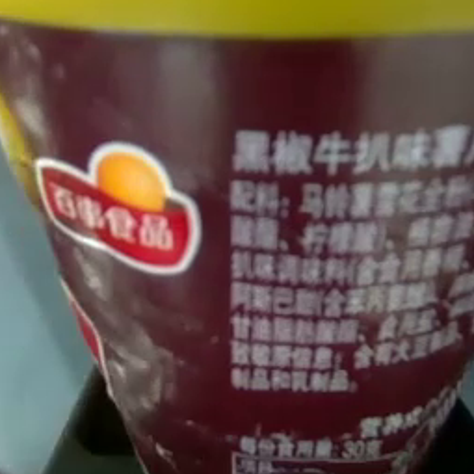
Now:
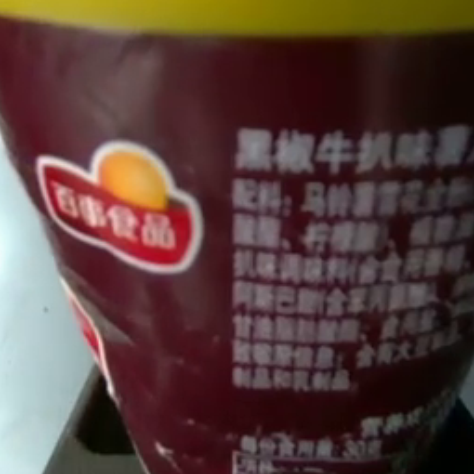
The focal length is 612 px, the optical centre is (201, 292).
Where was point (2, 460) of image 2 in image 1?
[29, 418]
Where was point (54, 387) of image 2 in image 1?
[43, 364]
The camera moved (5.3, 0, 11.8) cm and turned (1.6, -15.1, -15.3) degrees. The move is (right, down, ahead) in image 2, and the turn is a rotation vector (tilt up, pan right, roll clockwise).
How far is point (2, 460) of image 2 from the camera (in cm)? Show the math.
Match in image 1: (29, 418)
Lens distortion: small
Without the rotation = (29, 418) rotated by (-1.6, 15.1, 15.3) degrees = (164, 403)
Parallax in x = 164 - 2 = 162 px
Pixels from centre = 164 - 201 = -37 px
Depth = (focal length · move right - pixels from centre · move ahead) / parallax = (612 · 5.3 - (-37) · 11.8) / 162 = (3243.6 - (-436.6)) / 162 = 3680.2 / 162 = 22.7 cm
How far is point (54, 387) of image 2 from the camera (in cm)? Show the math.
Match in image 1: (43, 364)
Lens distortion: small
Without the rotation = (43, 364) rotated by (-1.6, 15.1, 15.3) degrees = (191, 357)
Parallax in x = 191 - 54 = 137 px
Pixels from centre = 191 - 201 = -10 px
Depth = (focal length · move right - pixels from centre · move ahead) / parallax = (612 · 5.3 - (-10) · 11.8) / 137 = (3243.6 - (-118)) / 137 = 3361.6 / 137 = 24.5 cm
